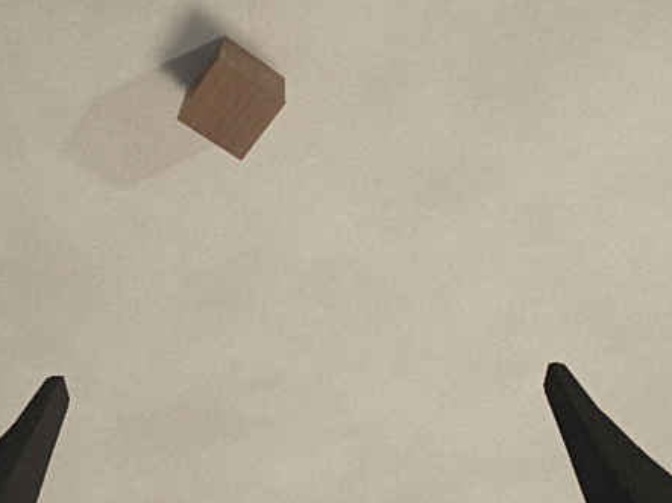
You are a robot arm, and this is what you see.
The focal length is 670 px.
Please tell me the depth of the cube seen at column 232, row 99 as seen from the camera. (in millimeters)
184 millimeters

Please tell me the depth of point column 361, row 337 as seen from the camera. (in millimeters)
263 millimeters

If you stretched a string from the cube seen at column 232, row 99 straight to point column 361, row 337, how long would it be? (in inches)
4.6 inches

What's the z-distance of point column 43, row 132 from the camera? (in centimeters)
20.8 centimeters

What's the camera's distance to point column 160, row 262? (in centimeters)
23.7 centimeters

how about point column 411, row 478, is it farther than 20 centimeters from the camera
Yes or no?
Yes

